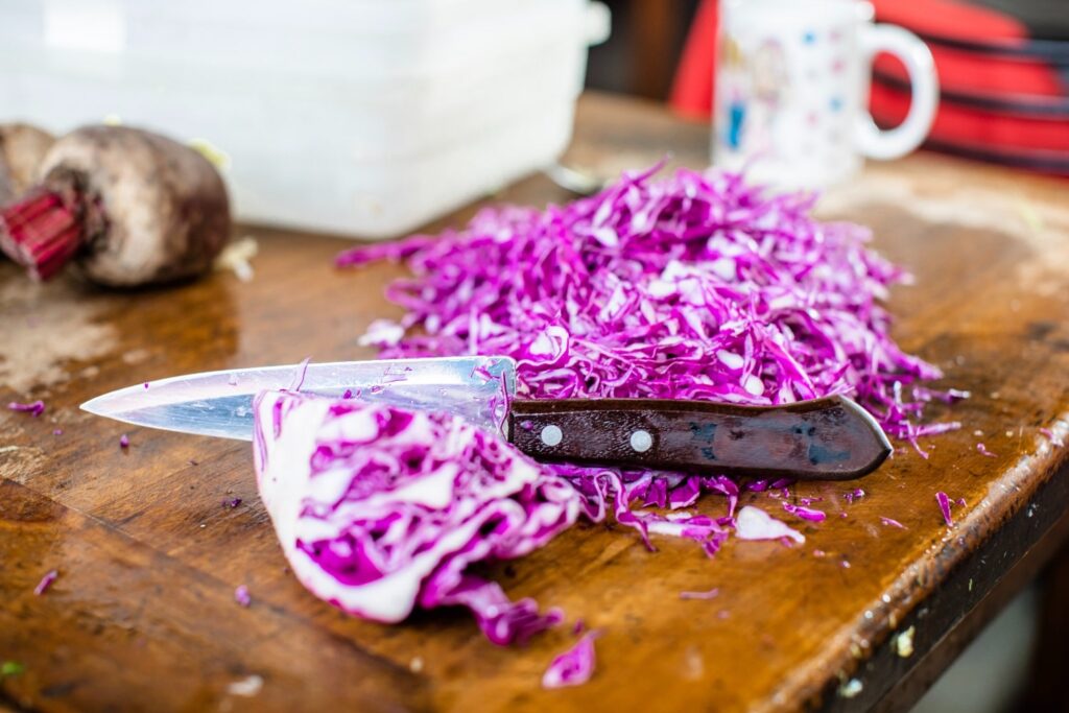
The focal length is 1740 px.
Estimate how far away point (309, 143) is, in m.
0.800
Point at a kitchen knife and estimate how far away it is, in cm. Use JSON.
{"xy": [537, 420], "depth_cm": 57.4}
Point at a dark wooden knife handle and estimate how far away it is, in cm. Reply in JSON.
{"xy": [702, 435], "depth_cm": 56.8}
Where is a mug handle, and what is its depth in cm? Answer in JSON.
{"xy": [919, 94], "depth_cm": 90.6}
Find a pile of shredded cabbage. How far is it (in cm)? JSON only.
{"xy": [662, 316], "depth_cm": 63.7}
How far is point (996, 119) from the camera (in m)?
1.044
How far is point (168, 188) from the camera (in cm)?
72.3
